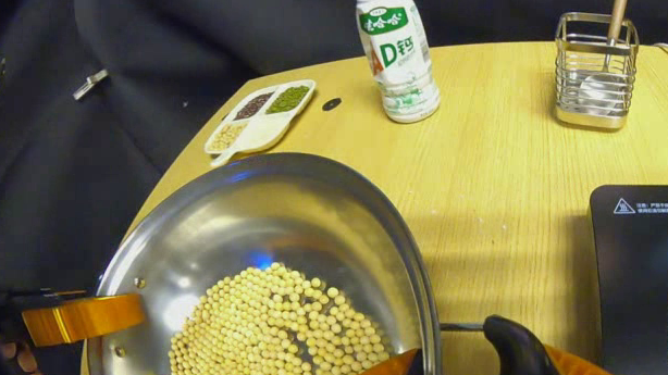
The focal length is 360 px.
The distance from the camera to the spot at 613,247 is 14.4 cm.
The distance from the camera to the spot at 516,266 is 21.4 cm.
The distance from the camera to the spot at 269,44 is 67.0 cm.
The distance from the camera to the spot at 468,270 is 23.0 cm.
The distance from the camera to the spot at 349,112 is 45.2 cm.
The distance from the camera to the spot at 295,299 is 22.5 cm.
